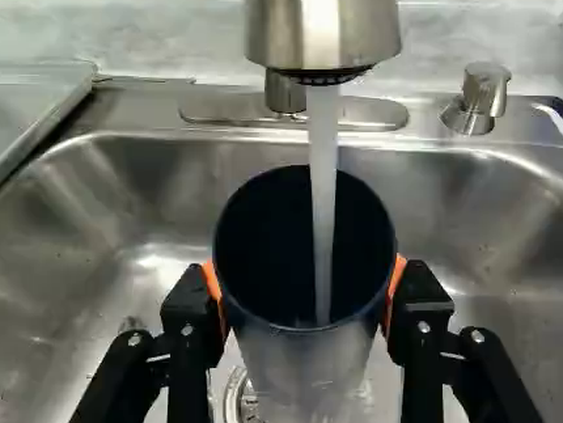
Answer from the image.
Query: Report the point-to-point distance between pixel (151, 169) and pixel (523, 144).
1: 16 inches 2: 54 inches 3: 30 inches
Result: 1: 16 inches
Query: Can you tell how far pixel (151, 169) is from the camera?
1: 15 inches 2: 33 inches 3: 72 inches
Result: 1: 15 inches
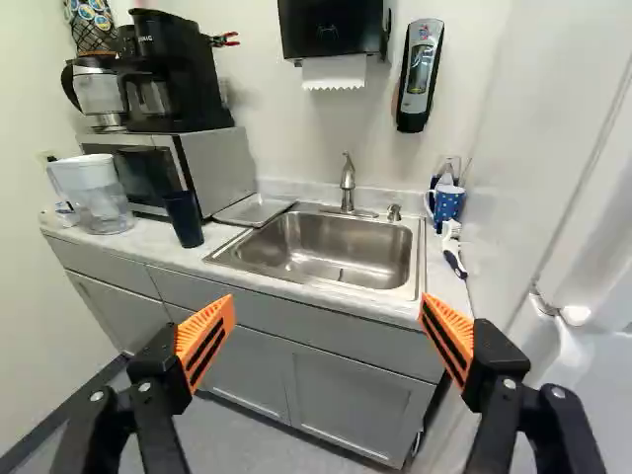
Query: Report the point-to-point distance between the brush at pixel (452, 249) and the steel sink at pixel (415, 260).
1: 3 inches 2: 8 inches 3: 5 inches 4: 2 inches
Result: 3: 5 inches
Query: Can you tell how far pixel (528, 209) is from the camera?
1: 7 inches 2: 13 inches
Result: 2: 13 inches
